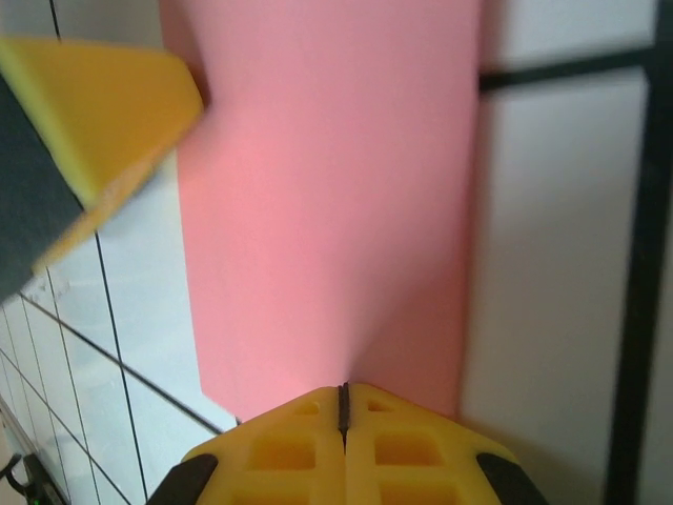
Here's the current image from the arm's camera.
(1) How far from the camera would you say the spot at (x=325, y=341) is?
Solution: 9.8 centimeters
(2) What's the distance from my viewpoint to the spot at (x=165, y=285)?
Solution: 14.9 centimeters
(3) Who is nearer to the camera, the spot at (x=149, y=465) or the spot at (x=217, y=226)?
Solution: the spot at (x=217, y=226)
(4) From the viewpoint of this shot, is the spot at (x=209, y=166) under 30 centimeters away? Reply YES or NO.
Solution: YES
(5) Tell me which of the spot at (x=17, y=308) and the spot at (x=608, y=377) sits nearer to the lens.
Solution: the spot at (x=608, y=377)
